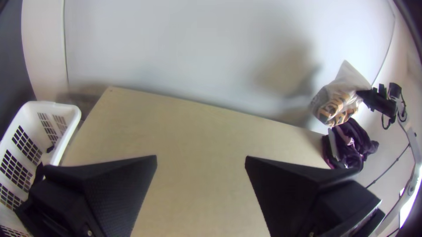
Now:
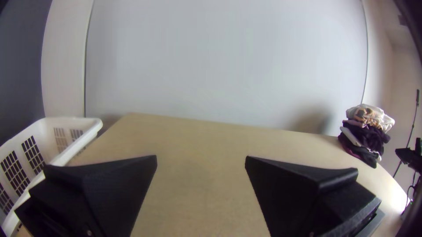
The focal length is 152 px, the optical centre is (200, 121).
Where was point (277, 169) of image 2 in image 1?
on the gripper
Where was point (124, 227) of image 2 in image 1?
on the gripper
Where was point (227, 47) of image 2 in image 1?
[224, 24]
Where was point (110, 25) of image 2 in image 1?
out of view
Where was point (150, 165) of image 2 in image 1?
on the gripper
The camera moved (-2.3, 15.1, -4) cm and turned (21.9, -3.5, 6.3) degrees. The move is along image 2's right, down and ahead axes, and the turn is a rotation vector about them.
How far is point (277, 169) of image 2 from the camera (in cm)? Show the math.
In image 1: it moves with the camera, so can't triangulate
Depth ≈ 6.8 cm
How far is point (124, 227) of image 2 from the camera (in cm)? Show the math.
In image 1: it moves with the camera, so can't triangulate
Depth ≈ 5.7 cm
